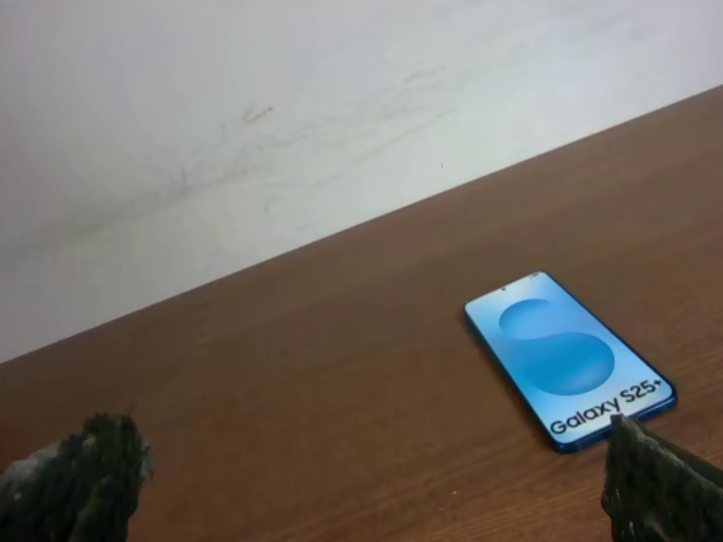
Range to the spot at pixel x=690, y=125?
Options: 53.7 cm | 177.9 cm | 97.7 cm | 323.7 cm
53.7 cm

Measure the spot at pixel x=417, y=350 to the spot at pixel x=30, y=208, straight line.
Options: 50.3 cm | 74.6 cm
50.3 cm

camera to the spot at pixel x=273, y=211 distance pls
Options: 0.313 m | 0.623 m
0.623 m

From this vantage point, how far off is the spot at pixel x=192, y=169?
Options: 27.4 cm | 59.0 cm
59.0 cm

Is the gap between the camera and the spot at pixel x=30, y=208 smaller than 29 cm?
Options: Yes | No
No

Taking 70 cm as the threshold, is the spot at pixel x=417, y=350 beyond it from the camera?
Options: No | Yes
No

